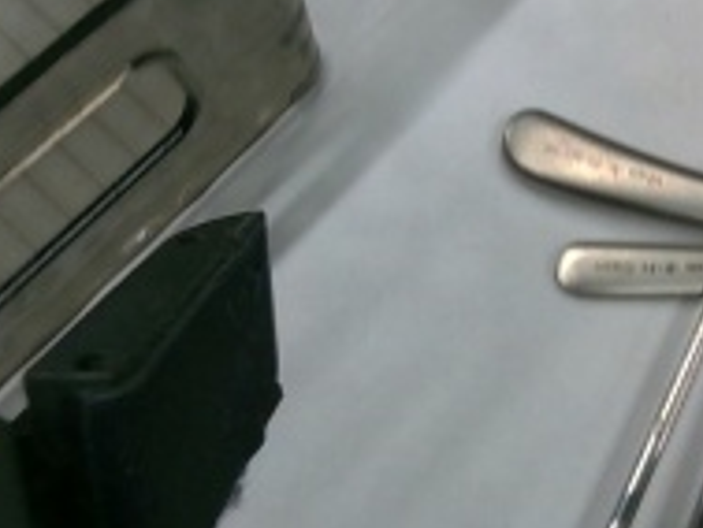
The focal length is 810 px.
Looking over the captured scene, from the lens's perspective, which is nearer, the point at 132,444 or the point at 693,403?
the point at 132,444

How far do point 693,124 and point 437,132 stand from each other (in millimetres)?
64

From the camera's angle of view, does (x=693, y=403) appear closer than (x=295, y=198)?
Yes

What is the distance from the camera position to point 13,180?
0.142m

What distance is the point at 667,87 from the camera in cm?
19.2

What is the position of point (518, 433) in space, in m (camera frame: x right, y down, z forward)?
(0.038, 0.038, 0.180)

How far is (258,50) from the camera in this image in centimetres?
17.0

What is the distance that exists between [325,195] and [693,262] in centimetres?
8.9

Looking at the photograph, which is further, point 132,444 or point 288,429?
point 288,429

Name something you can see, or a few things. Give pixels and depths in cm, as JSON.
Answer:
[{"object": "steel chopsticks", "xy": [652, 448], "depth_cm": 17.5}]

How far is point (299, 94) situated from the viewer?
0.199 meters

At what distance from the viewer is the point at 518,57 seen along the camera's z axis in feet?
0.653

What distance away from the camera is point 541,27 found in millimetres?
200

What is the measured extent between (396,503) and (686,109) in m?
0.117

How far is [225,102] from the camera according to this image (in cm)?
17.4

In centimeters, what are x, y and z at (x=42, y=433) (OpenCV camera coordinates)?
(-2.4, 1.4, 7.2)

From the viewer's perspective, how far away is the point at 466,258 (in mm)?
190

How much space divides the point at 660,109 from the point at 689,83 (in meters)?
0.011
